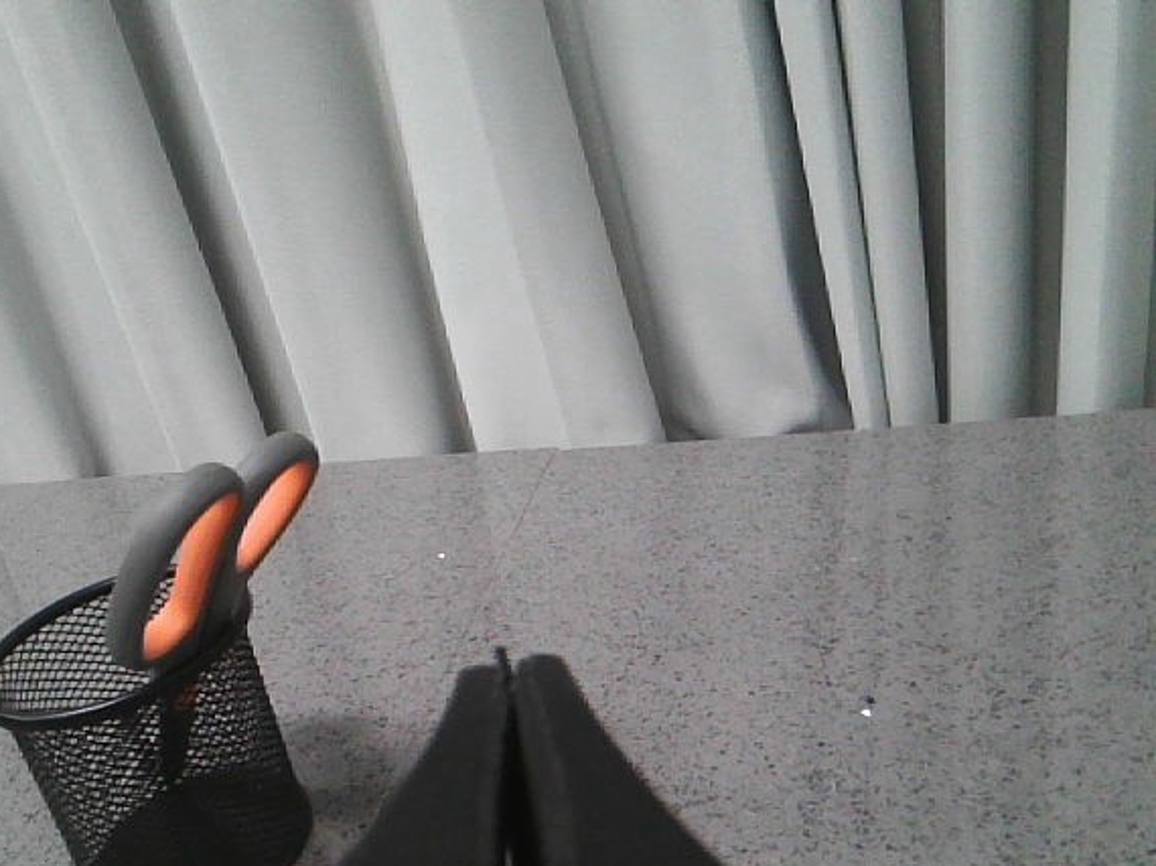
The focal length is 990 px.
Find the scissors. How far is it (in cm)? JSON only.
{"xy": [226, 516], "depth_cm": 26.6}
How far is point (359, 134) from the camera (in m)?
0.629
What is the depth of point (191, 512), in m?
0.251
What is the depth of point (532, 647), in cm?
45.0
